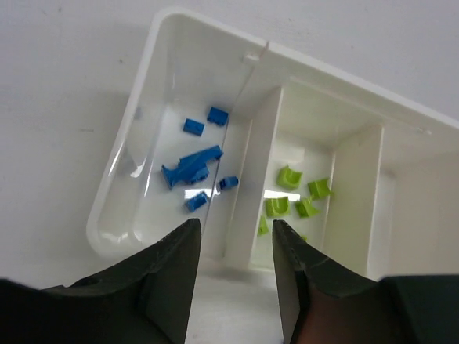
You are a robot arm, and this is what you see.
Distance from the claw tips to the tray located at (x=196, y=70) is estimated at 12.5cm.
